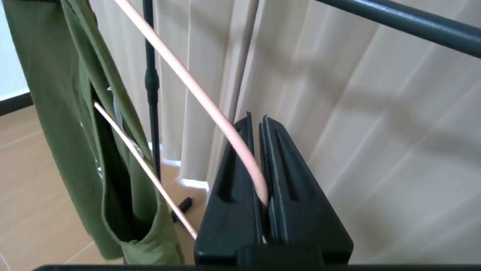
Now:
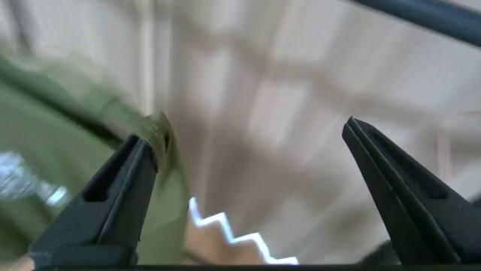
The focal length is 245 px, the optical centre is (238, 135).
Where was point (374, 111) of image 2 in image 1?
[458, 152]
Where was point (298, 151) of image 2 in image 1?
[365, 182]
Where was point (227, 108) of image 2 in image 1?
[298, 130]
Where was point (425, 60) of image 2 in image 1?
out of view
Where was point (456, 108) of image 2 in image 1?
out of view
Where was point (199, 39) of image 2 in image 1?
[284, 67]
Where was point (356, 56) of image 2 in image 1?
[442, 95]
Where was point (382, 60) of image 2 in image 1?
[474, 101]
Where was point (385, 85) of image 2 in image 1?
[474, 126]
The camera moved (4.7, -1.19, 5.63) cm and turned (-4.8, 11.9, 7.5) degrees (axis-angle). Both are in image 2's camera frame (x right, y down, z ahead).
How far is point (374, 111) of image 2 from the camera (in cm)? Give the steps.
Same point in image 1: (458, 152)
Lens distortion: too large to triangulate
Estimated depth ≈ 51.5 cm
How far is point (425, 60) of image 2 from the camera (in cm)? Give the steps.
Same point in image 1: out of view, so can't triangulate
Estimated depth ≈ 41.7 cm
